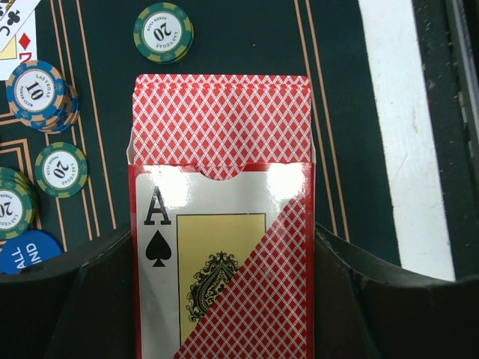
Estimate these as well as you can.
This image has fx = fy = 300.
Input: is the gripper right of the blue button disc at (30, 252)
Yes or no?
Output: Yes
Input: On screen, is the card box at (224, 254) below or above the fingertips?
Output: Below
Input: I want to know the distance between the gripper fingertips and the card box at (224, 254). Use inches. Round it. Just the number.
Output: 2
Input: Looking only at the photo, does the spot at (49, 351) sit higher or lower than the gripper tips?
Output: Lower
